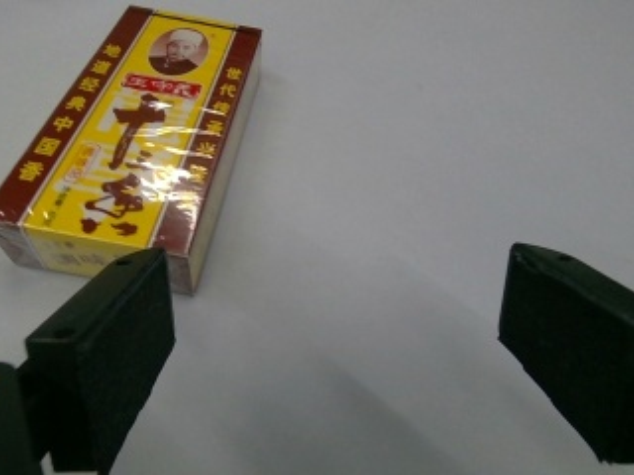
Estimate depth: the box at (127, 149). roughly 13.5cm
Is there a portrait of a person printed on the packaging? Yes, there is a portrait of a person printed near one end.
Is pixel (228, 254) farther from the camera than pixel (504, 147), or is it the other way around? pixel (504, 147)
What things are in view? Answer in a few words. yellow and brown box, two black gripper jaws, plain pale surface
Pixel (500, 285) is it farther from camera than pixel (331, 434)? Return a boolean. true
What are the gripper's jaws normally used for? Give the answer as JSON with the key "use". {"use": "grasping and holding objects"}
